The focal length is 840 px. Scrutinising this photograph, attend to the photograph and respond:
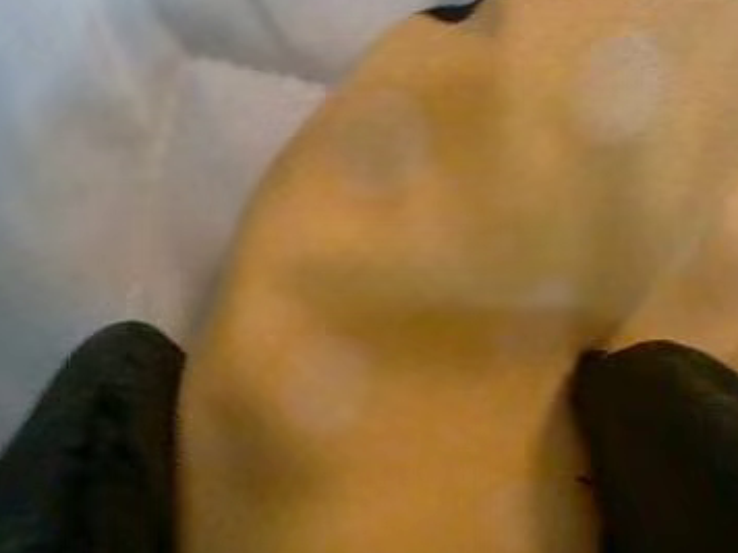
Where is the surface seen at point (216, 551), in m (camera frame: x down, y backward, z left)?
(0.026, -0.078, 0.014)

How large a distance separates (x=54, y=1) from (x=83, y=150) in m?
0.019

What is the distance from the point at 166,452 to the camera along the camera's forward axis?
3.12 inches

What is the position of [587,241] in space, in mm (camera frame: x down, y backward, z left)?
(-4, -88, -23)

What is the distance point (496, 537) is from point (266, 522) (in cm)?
2.5

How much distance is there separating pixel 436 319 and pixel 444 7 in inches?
1.59

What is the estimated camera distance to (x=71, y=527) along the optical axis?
6.1 cm

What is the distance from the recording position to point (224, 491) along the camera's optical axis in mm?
80

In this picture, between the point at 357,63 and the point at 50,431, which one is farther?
the point at 357,63

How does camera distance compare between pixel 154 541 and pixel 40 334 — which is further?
pixel 40 334

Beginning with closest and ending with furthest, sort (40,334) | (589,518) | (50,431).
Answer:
(50,431) → (589,518) → (40,334)

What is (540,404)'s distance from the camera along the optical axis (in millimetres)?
94

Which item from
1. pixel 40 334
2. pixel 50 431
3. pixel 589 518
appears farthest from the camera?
pixel 40 334

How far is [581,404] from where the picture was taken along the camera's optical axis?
0.095 meters

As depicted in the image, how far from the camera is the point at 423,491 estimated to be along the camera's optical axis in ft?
0.281

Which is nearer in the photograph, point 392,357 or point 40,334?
point 392,357

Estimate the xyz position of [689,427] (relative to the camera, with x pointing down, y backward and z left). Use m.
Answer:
(0.014, -0.079, -0.030)

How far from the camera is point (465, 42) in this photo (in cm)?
9.3

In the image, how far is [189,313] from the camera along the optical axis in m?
0.108

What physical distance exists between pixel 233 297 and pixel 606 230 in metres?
0.039

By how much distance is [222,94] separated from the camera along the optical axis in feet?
0.346

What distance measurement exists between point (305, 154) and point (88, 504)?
47 mm

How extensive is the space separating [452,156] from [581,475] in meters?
0.038
